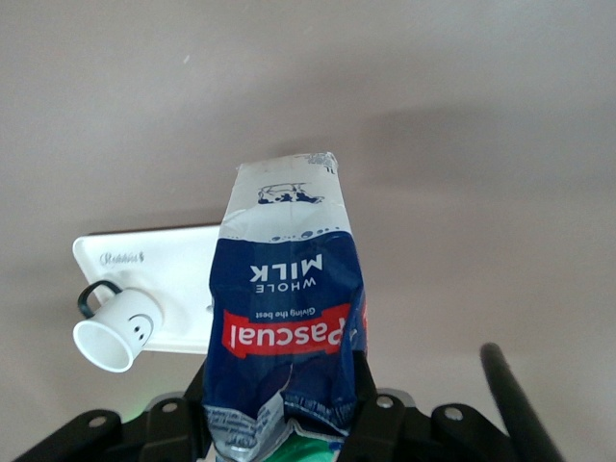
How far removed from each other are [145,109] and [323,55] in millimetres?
218

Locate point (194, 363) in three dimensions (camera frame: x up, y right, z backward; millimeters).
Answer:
(-223, -197, -632)

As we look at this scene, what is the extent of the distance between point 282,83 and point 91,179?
306 millimetres

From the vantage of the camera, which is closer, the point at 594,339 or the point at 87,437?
the point at 87,437

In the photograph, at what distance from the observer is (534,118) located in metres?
0.330

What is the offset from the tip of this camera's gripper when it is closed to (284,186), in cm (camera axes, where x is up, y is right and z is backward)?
(8.3, -0.2, -2.2)

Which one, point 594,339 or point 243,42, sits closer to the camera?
point 243,42

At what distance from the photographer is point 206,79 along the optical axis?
0.392m

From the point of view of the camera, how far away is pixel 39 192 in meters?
0.539

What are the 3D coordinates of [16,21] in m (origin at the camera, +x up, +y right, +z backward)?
(0.238, -0.331, -0.418)

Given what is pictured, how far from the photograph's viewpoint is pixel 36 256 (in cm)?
61.0

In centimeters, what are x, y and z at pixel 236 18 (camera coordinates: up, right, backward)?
(20.6, -7.1, -35.5)

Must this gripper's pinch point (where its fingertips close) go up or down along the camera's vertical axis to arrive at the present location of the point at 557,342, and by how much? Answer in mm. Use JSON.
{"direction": "down", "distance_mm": 69}

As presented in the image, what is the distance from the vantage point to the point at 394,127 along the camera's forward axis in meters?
0.365

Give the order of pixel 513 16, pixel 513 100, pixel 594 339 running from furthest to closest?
1. pixel 594 339
2. pixel 513 100
3. pixel 513 16

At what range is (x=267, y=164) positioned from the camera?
21.2 centimetres

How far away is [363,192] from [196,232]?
8.90 inches

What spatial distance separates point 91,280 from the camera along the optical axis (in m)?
0.585

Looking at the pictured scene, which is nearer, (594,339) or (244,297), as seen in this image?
(244,297)

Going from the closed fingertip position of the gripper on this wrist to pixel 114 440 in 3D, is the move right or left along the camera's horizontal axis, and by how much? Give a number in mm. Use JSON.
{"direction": "left", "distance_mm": 44}

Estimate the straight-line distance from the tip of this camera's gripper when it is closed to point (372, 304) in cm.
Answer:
32.6

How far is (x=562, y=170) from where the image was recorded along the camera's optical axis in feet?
1.128

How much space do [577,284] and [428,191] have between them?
0.189m

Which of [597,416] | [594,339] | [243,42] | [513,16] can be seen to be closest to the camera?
[513,16]

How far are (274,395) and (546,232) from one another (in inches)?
14.37

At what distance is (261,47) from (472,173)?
0.241 m

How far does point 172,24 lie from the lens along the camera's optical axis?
374mm
